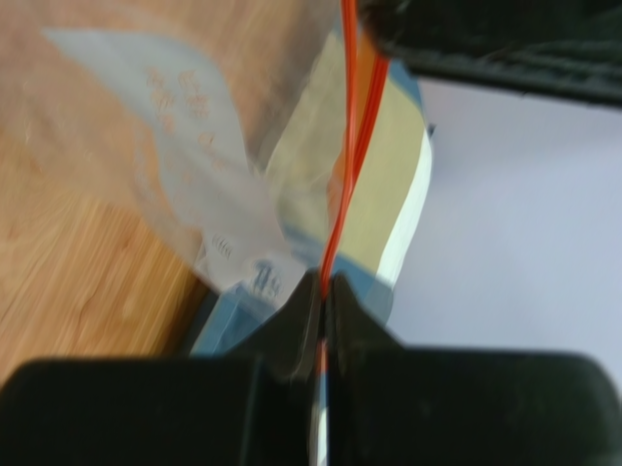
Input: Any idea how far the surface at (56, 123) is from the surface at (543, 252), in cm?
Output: approx 63.4 cm
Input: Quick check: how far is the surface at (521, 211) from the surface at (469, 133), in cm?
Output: Approximately 16.1 cm.
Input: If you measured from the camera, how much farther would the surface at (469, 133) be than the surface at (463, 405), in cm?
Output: Just about 67.0 cm.
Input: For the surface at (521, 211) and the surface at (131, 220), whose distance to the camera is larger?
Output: The surface at (521, 211) is further.
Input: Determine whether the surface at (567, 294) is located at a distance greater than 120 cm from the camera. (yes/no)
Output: no
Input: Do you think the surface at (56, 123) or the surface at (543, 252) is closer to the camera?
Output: The surface at (56, 123) is closer to the camera.
